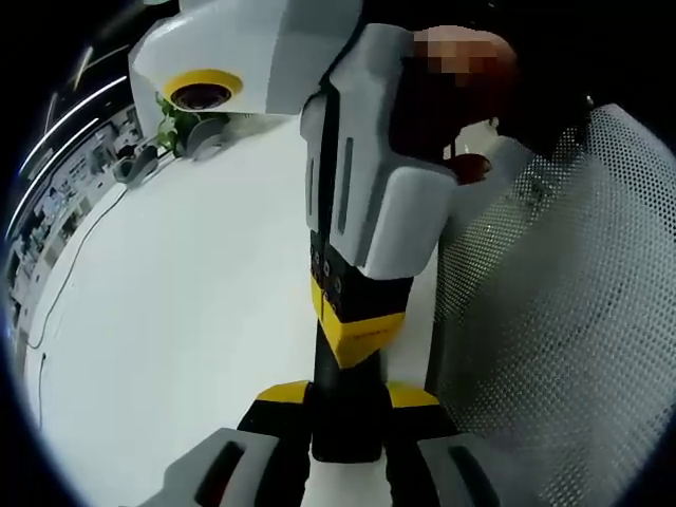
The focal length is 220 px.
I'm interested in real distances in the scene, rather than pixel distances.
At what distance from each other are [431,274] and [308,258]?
102 millimetres

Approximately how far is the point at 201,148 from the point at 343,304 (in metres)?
0.522

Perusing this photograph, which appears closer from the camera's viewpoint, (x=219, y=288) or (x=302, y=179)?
(x=219, y=288)

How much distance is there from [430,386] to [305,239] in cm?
15.6

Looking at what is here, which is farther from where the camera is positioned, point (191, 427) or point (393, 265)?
point (191, 427)

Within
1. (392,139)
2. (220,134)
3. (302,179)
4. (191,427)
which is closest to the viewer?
(392,139)

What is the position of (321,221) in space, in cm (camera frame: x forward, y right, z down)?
(8.8, -1.1, -2.0)

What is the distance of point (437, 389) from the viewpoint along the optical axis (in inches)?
4.72

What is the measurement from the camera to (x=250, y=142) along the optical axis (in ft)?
1.297

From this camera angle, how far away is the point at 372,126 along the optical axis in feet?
0.133

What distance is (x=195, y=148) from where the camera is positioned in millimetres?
348

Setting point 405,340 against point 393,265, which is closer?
point 393,265

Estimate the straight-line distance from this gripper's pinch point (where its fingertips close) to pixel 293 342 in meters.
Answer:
0.038

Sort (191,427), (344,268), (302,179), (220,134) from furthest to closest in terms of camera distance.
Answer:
(220,134) → (302,179) → (191,427) → (344,268)

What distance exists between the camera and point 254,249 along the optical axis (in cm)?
19.2

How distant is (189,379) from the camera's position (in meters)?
0.117

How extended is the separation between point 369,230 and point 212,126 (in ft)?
1.726

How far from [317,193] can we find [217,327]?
129 mm

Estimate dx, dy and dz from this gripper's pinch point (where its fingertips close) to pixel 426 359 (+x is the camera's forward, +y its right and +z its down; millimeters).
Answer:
(5, 52, 6)

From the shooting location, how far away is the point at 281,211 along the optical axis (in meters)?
0.225

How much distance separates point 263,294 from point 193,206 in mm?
206

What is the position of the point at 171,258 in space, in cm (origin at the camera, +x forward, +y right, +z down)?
(19.0, -19.7, -1.5)

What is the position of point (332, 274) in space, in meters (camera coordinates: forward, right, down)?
(0.075, -0.006, 0.001)

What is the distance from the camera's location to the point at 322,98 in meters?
0.067

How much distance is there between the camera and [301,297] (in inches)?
6.34

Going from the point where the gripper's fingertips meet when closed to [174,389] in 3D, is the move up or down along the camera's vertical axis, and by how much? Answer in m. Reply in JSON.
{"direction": "down", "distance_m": 0.037}

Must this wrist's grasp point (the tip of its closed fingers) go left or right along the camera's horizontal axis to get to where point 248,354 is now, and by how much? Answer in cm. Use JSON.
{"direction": "left", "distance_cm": 6.6}
